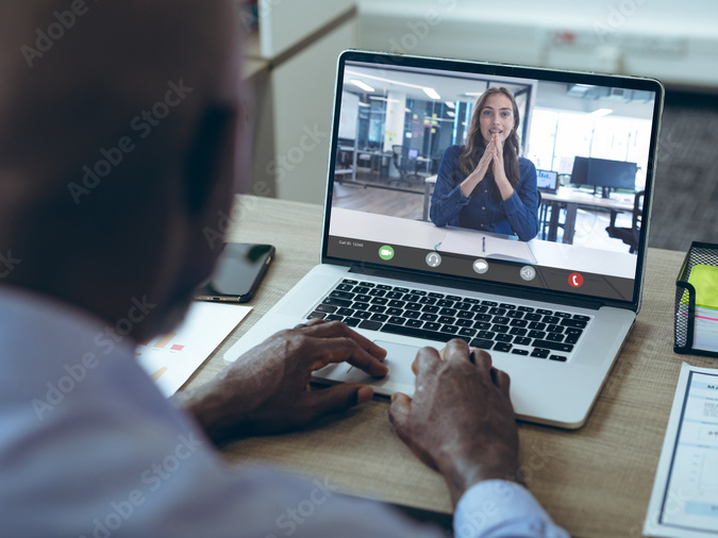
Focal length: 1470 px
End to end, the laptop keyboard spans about one foot.
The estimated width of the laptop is one foot.
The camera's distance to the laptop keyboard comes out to five feet.
